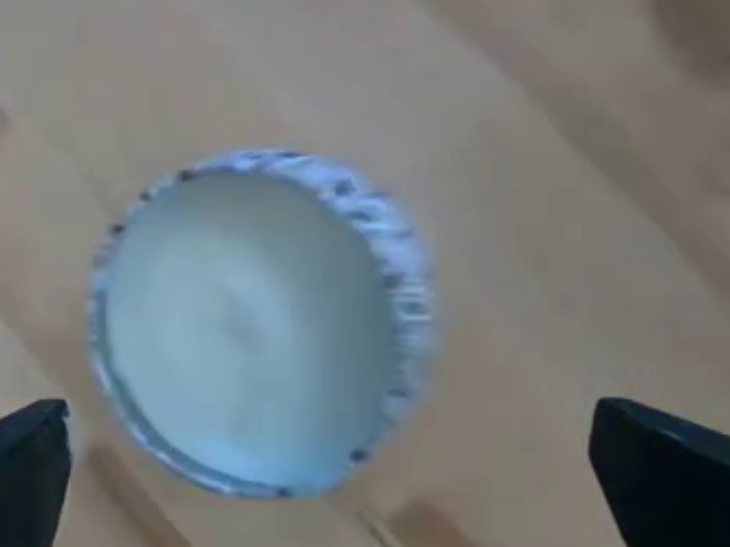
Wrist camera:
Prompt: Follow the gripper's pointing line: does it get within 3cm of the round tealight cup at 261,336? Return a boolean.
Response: true

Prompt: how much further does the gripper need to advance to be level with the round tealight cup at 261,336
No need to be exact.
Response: around 1in

